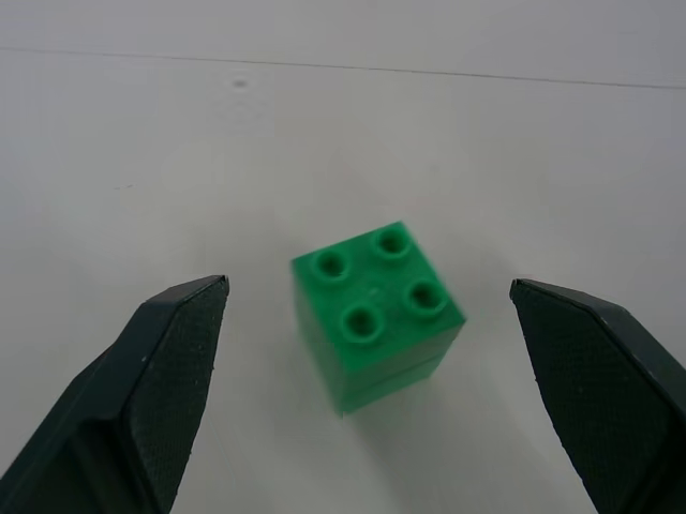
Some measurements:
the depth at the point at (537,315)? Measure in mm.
92 mm.

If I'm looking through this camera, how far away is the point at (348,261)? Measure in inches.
4.1 in.

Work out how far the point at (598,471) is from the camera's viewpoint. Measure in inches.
2.7 in.

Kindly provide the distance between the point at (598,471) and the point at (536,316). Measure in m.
0.033 m.

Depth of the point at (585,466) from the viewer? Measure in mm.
72 mm.

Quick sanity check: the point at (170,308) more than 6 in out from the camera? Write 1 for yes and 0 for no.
0

